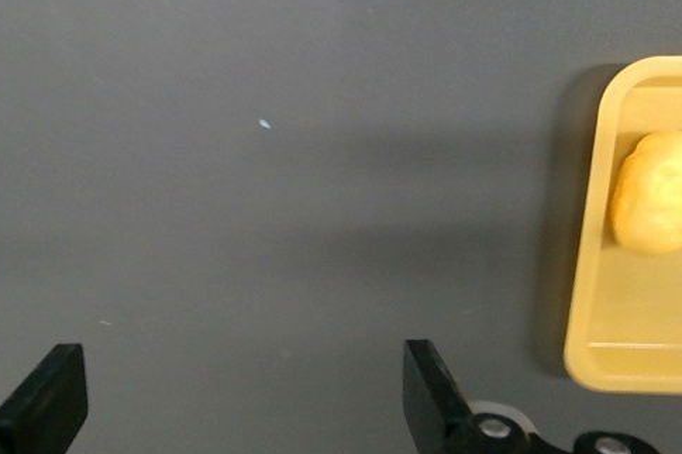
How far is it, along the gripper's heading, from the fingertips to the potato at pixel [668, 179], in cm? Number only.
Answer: 20.9
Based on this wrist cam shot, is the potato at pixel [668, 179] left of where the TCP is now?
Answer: no
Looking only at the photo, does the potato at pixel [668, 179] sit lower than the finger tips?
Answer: no
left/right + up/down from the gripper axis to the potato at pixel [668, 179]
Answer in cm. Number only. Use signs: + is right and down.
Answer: 27.4, -3.8
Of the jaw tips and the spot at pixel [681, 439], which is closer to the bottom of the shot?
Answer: the spot at pixel [681, 439]
